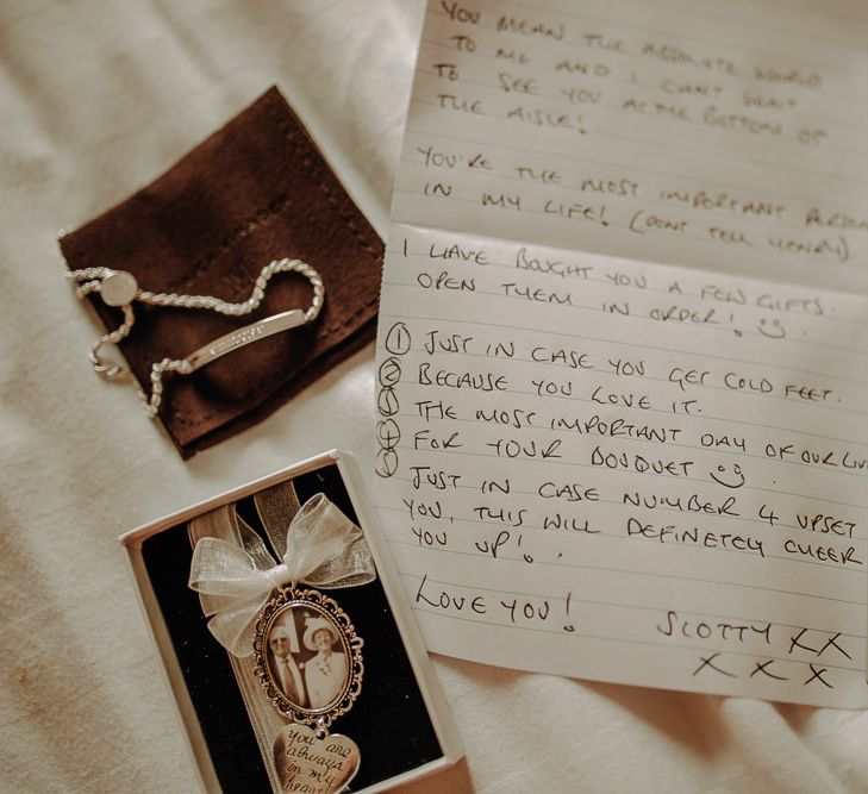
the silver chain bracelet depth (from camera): 30.0 cm
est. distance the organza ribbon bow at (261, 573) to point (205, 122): 13.5 cm
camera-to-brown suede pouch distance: 31.2 cm
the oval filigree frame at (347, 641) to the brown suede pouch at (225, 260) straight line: 11.2 cm
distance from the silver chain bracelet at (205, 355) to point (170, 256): 3.3 cm
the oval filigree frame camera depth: 28.1 cm
